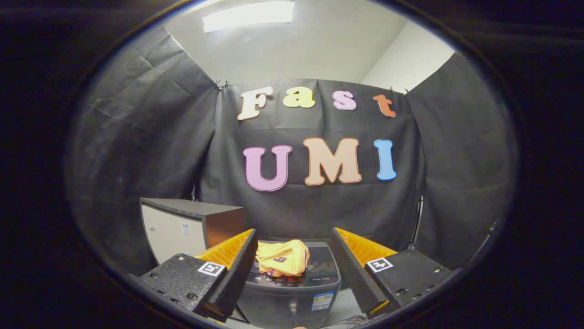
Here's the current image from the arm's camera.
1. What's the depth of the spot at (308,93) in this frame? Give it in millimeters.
I'd estimate 1043 mm.
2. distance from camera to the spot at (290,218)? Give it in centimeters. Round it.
The camera is 82 cm from the spot at (290,218).
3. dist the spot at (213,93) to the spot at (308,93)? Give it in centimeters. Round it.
86 cm or so.
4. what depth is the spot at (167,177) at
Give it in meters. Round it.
About 0.65 m from the camera.
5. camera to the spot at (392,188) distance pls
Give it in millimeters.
Approximately 831 mm.
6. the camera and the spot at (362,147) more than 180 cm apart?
No.
